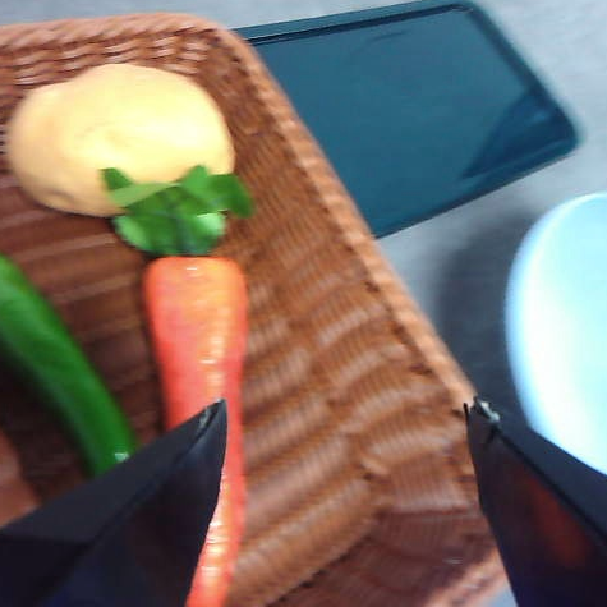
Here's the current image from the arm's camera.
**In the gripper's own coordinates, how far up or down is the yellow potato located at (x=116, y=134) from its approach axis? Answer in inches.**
up 2.0 inches

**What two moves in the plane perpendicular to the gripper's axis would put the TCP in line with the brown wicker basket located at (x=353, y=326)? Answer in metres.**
right 0.002 metres, down 0.034 metres

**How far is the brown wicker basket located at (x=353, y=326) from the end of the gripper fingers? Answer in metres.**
0.139 metres

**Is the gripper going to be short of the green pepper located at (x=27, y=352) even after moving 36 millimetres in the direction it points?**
yes

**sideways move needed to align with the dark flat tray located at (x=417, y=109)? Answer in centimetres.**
right 4.8 centimetres

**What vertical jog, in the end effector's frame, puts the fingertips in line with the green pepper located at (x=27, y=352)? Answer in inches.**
down 0.9 inches

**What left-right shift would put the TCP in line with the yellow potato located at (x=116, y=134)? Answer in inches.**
left 3.8 inches

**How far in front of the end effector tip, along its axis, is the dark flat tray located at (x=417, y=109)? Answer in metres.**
0.317 metres

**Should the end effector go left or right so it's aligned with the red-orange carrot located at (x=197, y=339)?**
left

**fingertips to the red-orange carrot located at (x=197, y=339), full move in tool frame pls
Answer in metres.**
left 0.062 metres, down 0.027 metres, forward 0.103 metres

